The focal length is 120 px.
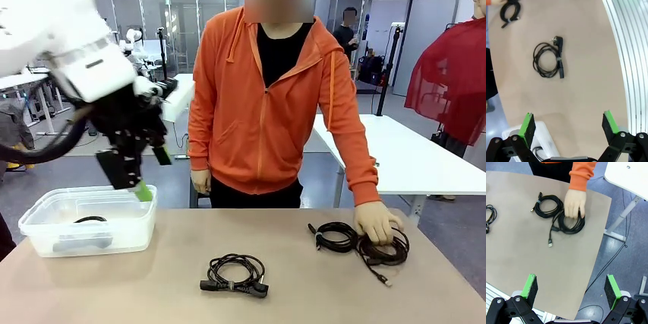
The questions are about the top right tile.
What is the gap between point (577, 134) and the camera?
0.507m

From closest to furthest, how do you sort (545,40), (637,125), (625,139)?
(625,139) < (545,40) < (637,125)

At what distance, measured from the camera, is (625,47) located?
54.1cm

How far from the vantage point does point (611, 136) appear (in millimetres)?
102

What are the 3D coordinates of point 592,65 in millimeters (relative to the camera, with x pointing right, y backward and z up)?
(96, -453, 59)

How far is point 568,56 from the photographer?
1.541ft

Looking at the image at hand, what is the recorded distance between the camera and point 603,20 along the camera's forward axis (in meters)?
0.417

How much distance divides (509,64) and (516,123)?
1.002 feet

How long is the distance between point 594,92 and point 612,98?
0.076 meters

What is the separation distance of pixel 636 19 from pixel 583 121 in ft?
1.871

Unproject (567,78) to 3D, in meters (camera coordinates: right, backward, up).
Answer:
(0.001, -0.483, 0.011)

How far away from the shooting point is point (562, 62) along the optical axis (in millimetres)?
479

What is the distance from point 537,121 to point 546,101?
0.360ft

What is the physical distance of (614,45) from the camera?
423 mm

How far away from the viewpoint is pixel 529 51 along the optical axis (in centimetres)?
50.6

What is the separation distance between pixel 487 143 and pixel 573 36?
2873mm

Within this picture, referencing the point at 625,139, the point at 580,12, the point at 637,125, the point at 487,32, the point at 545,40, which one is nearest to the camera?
the point at 625,139

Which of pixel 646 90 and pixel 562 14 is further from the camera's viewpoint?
pixel 646 90

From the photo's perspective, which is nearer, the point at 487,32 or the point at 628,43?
the point at 628,43

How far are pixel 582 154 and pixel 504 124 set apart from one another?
5.716 ft

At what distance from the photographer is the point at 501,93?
1.895ft

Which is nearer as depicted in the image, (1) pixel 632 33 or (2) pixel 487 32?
(1) pixel 632 33

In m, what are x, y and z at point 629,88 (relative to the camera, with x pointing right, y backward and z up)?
(0.316, -0.563, -0.036)
